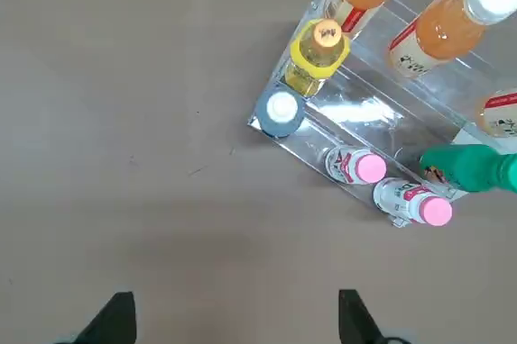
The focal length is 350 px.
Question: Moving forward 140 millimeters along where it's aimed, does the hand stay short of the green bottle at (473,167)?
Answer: Yep.

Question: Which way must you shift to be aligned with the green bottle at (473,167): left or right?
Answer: The green bottle at (473,167)? right.

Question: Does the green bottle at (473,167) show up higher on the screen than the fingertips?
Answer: Yep.

